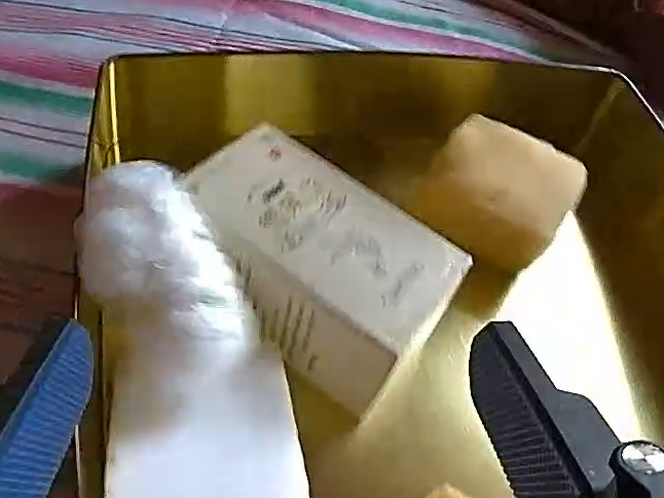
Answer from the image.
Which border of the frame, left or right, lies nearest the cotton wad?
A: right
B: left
B
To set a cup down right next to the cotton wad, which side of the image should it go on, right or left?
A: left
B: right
A
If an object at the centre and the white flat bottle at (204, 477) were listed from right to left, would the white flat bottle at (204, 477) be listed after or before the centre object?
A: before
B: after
B
